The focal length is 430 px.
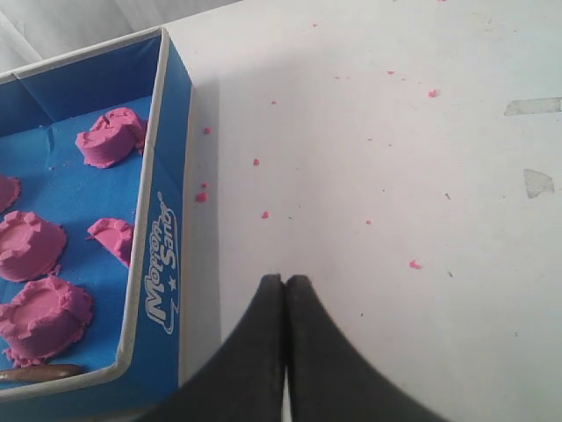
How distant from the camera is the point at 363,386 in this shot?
68 mm

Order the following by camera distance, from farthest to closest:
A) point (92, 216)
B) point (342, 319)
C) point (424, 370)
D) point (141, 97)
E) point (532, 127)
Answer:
point (141, 97)
point (92, 216)
point (532, 127)
point (342, 319)
point (424, 370)

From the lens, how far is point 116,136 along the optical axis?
0.50 m

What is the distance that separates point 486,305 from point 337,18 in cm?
42.8

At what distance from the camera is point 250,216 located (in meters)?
0.42

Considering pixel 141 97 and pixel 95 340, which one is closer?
pixel 95 340

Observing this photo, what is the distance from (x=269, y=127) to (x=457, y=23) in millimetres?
261

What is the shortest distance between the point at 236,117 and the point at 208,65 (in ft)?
0.43

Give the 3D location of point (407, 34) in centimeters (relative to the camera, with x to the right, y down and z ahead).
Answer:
(15.7, -19.2, 53.5)

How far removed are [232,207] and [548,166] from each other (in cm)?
28.8

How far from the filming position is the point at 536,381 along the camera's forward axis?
28.1 centimetres

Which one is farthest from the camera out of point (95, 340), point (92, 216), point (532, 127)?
point (92, 216)

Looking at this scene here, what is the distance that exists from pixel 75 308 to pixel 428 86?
1.341ft

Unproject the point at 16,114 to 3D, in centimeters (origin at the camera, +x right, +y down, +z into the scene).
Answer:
(-34.5, -10.0, 57.3)

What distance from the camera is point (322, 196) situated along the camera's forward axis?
1.364ft

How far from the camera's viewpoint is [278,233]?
0.40 metres

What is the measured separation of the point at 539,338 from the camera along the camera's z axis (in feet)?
0.97

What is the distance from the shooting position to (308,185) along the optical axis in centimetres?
42.8

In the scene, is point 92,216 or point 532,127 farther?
point 92,216

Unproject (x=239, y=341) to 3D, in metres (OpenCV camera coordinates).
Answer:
(-0.008, 0.029, 0.082)

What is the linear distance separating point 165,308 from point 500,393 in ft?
0.79

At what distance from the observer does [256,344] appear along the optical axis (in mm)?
82
